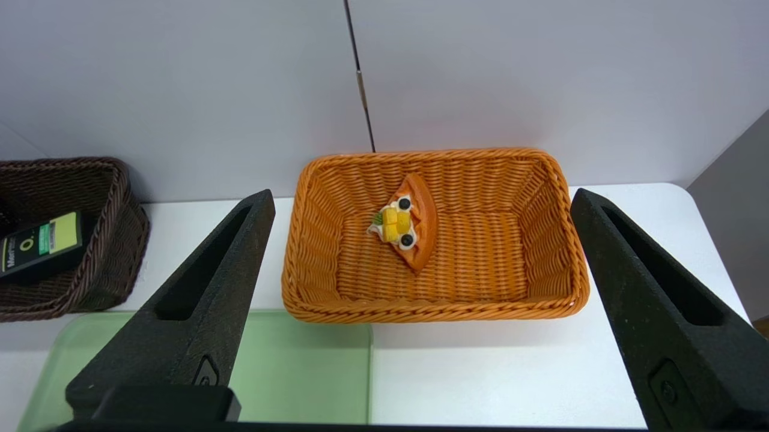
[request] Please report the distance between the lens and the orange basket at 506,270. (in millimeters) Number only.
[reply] 457
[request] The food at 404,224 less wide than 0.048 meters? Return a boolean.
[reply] False
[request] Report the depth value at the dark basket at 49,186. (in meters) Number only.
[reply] 0.496
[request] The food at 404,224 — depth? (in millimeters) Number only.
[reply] 421
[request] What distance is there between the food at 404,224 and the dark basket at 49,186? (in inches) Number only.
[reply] 18.1
